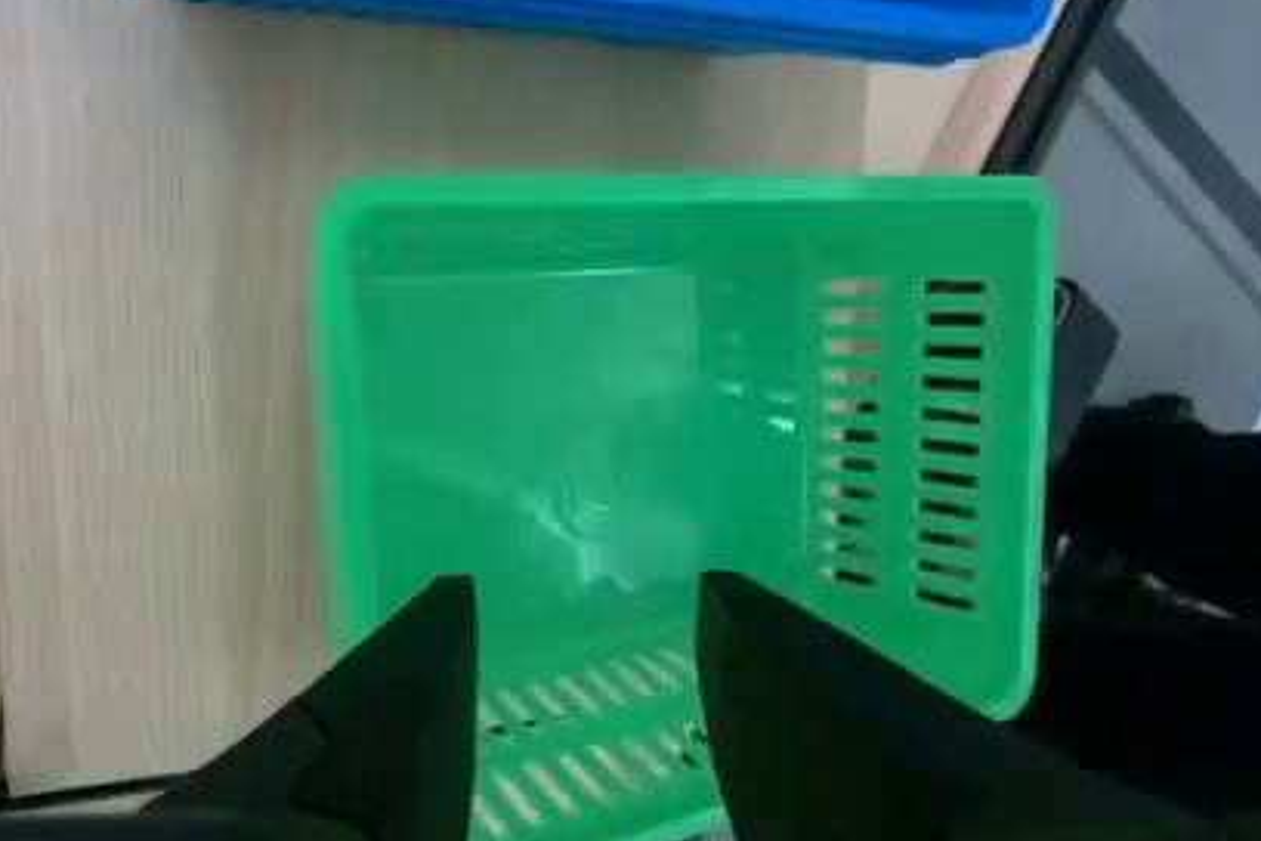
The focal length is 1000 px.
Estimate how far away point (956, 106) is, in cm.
31.2
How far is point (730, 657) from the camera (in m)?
0.093
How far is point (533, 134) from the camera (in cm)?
21.7
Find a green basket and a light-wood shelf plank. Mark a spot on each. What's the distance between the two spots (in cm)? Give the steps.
Green basket: pixel (641, 409), depth ≈ 23.7 cm
Light-wood shelf plank: pixel (115, 437), depth ≈ 19.3 cm
Offset across the image ≈ 10.8 cm
Depth offset = 23.7 - 19.3 = 4.4 cm
Total distance = √(offset across the image² + depth offset²) = √(10.8² + 4.4²) = 11.7 cm
